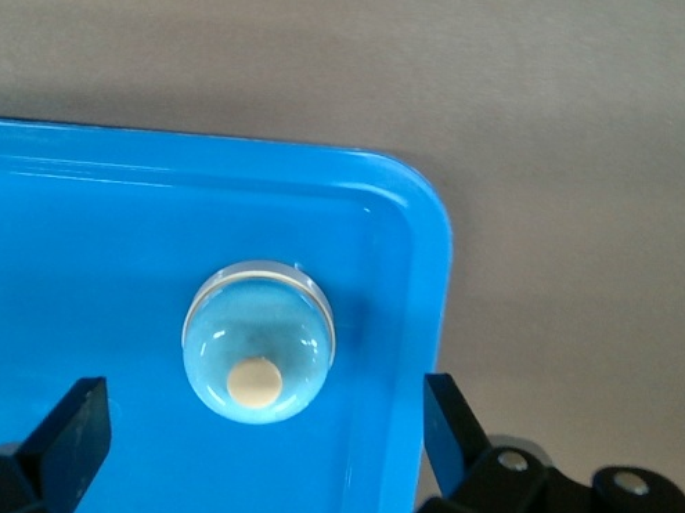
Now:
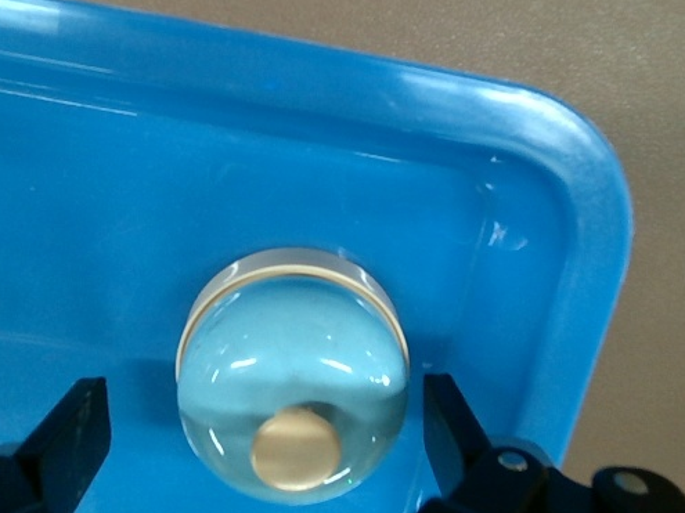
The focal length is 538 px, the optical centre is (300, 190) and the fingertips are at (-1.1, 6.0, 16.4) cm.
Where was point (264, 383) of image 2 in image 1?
[233, 344]
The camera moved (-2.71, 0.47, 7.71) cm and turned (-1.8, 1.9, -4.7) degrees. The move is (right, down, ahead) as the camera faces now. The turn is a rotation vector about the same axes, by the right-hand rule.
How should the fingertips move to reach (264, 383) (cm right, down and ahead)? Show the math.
Match in image 1: (233, 344)
Lens distortion: small
Without the rotation = (233, 344) rotated by (1.8, -1.9, 4.7) degrees = (204, 320)
Shift in y = 320 - 383 = -63 px
Pixels from centre = 320 - 190 = 130 px
Depth = (focal length × move down - pixels from centre × move ahead) / shift = (538 × 0.47 - 130 × 7.71) / (-63) = (252.86 - 1002.3) / (-63) = -749.44 / (-63) = 11.9 cm
Right of the camera = (x - centre x) × depth / focal length = (264 - 300) × 11.9 / 538 = -0.8 cm
Down from the camera = (y - centre y) × depth / focal length = (383 - 190) × 11.9 / 538 = 4.3 cm
Offset = (right, down, depth) - fingertips = (-0.8, 4.3, 11.9) - (-1.1, 6.0, 16.4) = (0.3, -1.7, -4.5) cm
Is that point where the fingertips would close? no
